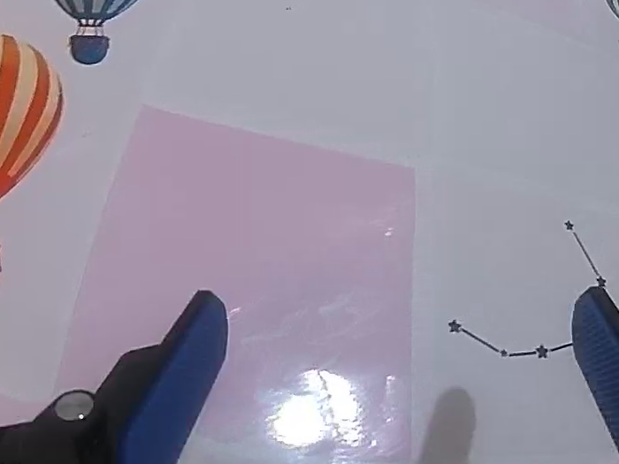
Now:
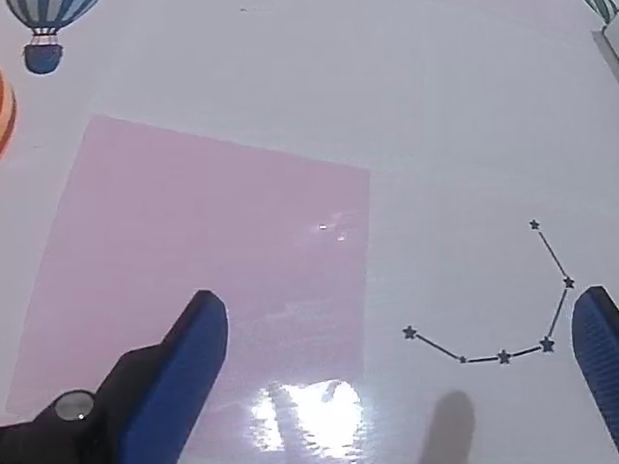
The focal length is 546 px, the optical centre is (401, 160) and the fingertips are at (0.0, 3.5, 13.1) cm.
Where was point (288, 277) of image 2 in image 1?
[329, 272]
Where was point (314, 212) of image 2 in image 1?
[356, 208]
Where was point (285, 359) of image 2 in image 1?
[321, 351]
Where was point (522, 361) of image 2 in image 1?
[554, 357]
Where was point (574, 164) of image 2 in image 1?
[604, 169]
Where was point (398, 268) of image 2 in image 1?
[437, 264]
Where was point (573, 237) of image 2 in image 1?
[606, 238]
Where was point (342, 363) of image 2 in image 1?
[378, 356]
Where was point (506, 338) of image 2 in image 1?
[541, 334]
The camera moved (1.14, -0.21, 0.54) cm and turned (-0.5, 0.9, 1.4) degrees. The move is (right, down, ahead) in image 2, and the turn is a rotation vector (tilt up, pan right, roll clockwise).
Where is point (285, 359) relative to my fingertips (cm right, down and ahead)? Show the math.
Same point in image 1: (321, 351)
Lens distortion: too large to triangulate
Depth by eye: about 13.6 cm
Right of the camera: about -3.1 cm
Down from the camera: about 5.3 cm
From the fingertips = (right, down, depth) - fingertips = (-3.1, 5.3, 13.6) - (0.0, 3.5, 13.1) = (-3.1, 1.8, 0.5) cm
Between the fingers? no
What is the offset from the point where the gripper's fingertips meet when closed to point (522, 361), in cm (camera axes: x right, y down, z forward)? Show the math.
Same point in image 1: (554, 357)
Lens distortion: too large to triangulate
Depth by eye: about 16.0 cm
Right of the camera: about 3.8 cm
Down from the camera: about 6.3 cm
From the fingertips = (right, down, depth) - fingertips = (3.8, 6.3, 16.0) - (0.0, 3.5, 13.1) = (3.8, 2.8, 2.9) cm
Between the fingers? no
